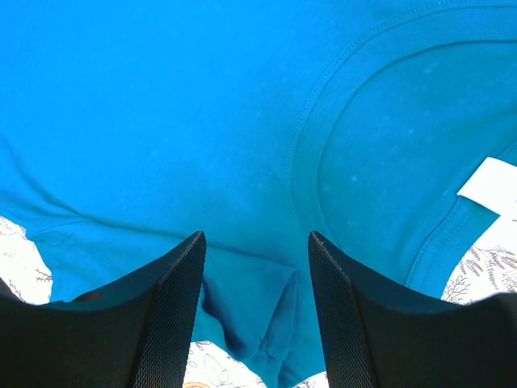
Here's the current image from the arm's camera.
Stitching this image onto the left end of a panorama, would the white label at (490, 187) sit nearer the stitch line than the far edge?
yes
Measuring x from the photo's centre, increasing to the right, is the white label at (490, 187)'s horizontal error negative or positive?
positive
